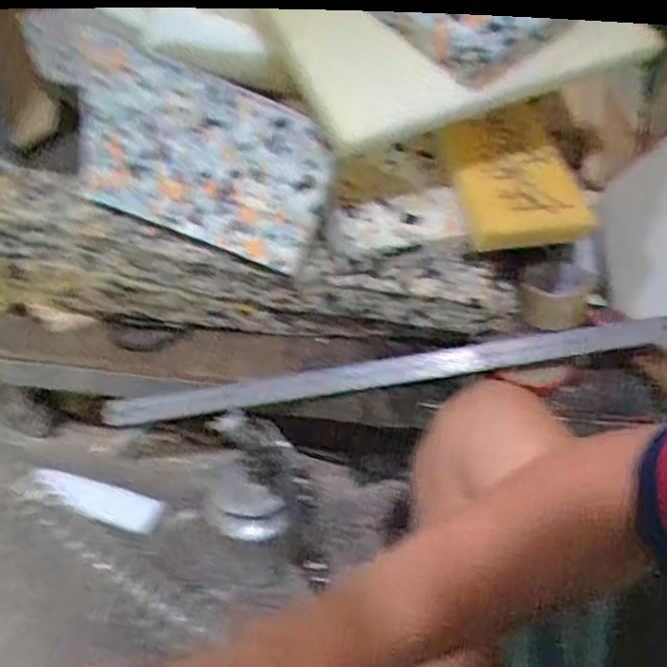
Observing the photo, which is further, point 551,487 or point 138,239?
point 138,239

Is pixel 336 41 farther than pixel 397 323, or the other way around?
pixel 336 41

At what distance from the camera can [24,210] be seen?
2.575 ft

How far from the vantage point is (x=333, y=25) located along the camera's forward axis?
88.8 cm

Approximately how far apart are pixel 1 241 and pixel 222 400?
337 millimetres

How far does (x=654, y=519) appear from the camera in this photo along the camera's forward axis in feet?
1.040

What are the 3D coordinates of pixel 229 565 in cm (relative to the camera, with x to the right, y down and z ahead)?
(-12.3, 27.5, 78.0)

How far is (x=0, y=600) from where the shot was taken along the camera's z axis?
28.44 inches

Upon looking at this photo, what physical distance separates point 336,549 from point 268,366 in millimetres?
244

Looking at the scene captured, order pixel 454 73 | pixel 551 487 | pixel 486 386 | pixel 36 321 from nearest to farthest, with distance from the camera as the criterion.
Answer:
pixel 551 487 → pixel 486 386 → pixel 454 73 → pixel 36 321

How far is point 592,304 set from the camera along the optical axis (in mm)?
885

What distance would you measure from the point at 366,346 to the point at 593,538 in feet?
1.762

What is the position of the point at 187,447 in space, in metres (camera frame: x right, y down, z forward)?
(-0.203, 0.160, 0.918)

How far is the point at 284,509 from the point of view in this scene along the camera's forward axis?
2.327ft

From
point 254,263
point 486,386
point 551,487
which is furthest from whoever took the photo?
point 254,263

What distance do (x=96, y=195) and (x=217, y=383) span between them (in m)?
0.274

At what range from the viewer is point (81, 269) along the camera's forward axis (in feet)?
2.611

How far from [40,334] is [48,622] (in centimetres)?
35.0

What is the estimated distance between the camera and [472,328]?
2.561 ft

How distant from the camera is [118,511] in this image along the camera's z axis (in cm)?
82.0

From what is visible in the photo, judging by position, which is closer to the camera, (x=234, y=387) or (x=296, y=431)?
(x=234, y=387)

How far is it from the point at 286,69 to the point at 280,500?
465 mm

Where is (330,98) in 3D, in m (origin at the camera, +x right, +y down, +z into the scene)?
(-0.005, -0.381, 1.067)
